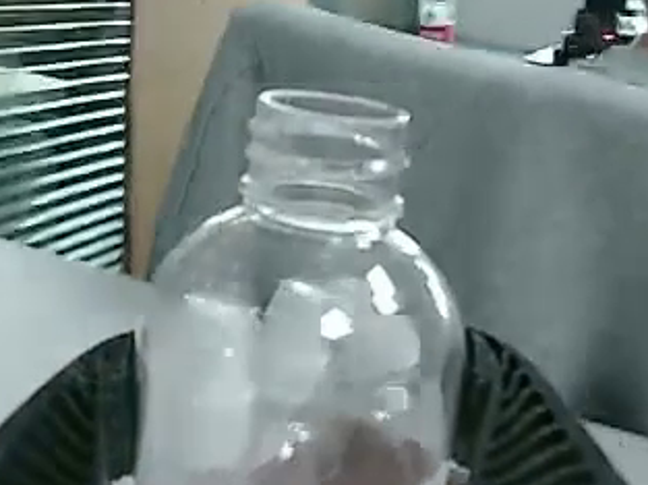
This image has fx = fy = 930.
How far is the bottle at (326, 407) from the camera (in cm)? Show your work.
Real size ~ 4.1 cm
Opposite edges: (144, 397), (452, 414)
Apparent size = sqrt((452 - 144)**2 + (414 - 397)**2) = 308 px
Distance = focal length * real size / apparent size = 930 * 4.1 / 308 = 12.4 cm
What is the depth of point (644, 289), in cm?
44.4
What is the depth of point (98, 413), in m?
0.11
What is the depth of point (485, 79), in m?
0.46
